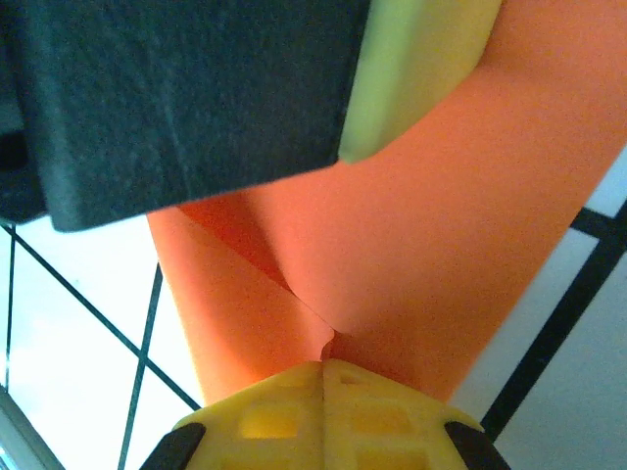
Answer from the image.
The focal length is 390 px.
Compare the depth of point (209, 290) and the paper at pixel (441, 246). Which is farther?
point (209, 290)
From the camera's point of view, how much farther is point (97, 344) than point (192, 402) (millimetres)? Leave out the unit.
27
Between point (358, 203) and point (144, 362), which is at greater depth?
point (144, 362)
